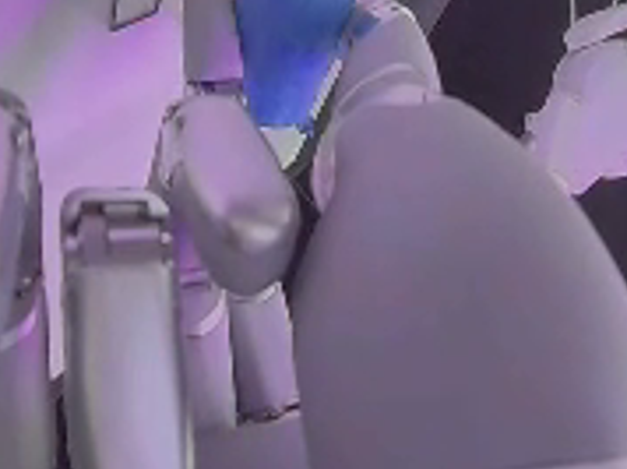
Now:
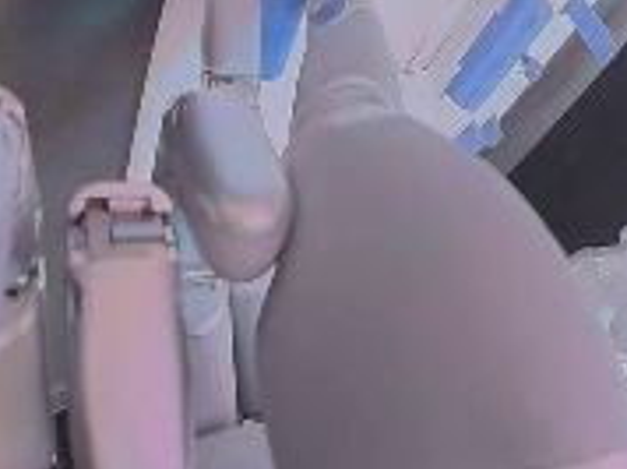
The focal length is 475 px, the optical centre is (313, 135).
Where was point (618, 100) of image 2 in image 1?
out of view
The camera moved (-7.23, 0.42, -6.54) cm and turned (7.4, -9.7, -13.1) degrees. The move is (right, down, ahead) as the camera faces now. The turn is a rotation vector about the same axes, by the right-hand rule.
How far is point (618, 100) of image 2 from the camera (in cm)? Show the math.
Match in image 1: out of view, so can't triangulate
Depth ≈ 74.9 cm
